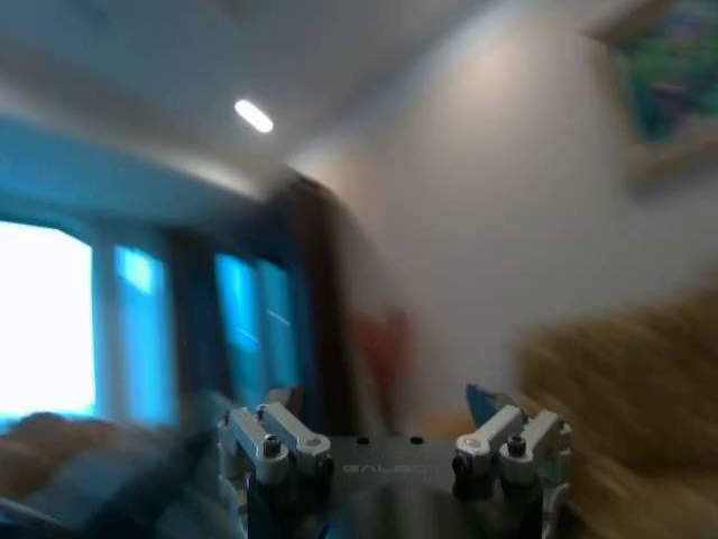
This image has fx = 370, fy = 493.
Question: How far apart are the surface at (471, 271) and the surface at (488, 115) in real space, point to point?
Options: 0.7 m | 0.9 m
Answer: 0.7 m

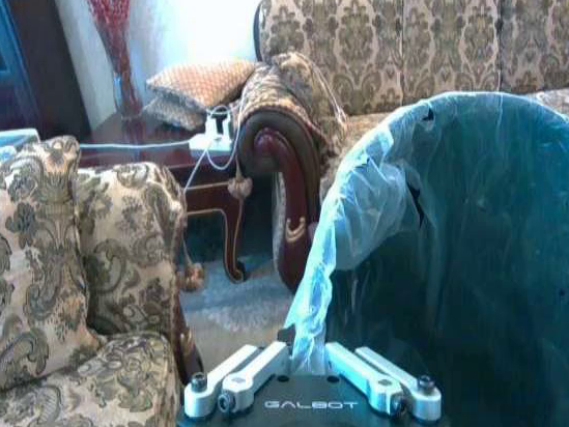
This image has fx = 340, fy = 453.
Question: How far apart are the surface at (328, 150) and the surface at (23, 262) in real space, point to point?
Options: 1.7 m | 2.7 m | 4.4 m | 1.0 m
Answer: 1.0 m

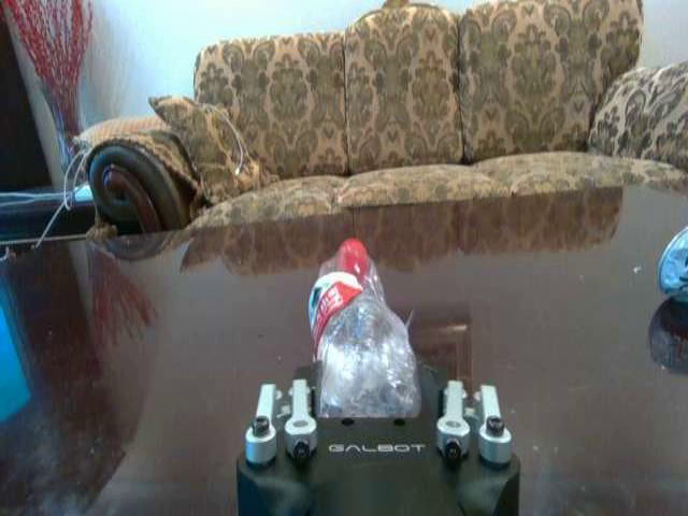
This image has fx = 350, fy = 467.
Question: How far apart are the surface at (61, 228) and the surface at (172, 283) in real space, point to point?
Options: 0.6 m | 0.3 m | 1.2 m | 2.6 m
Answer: 1.2 m

